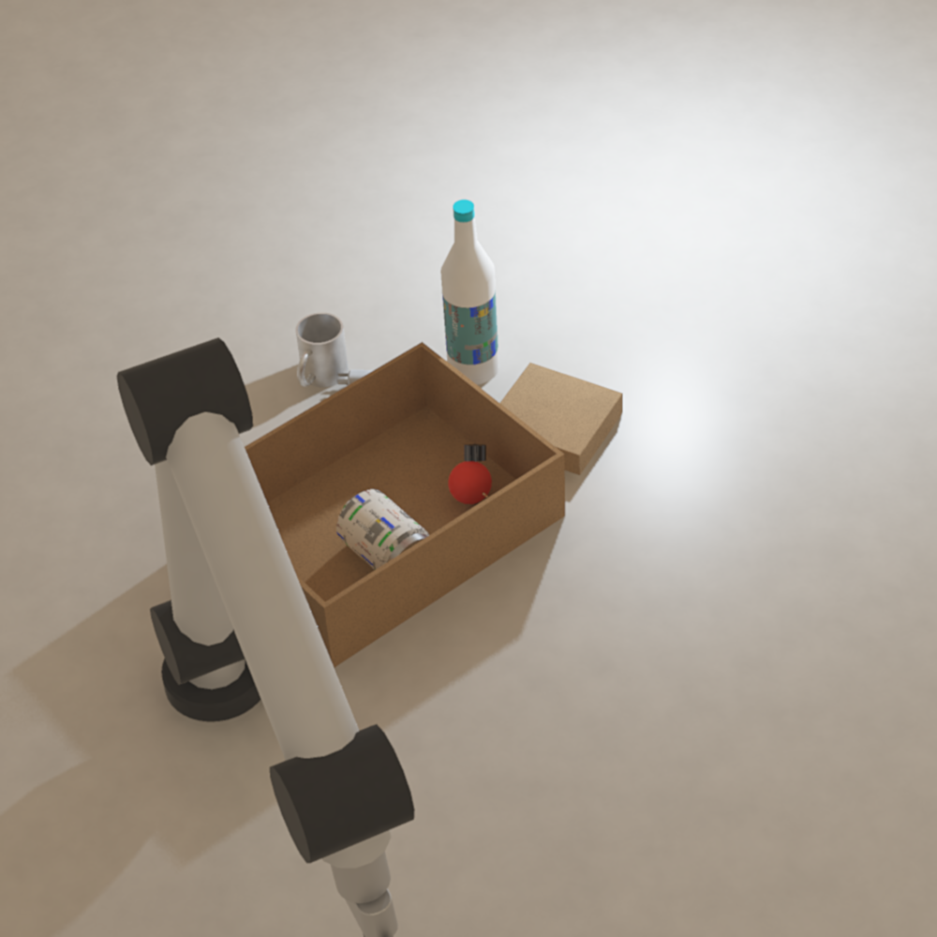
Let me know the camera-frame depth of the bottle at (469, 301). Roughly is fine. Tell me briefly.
304cm or so.
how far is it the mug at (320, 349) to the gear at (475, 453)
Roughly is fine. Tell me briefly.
That's roughly 31cm.
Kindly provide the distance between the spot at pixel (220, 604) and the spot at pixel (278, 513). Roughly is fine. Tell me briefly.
It's about 41cm.
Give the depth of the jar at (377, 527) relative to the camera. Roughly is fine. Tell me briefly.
286cm.
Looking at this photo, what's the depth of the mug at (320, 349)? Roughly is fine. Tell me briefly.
312cm.
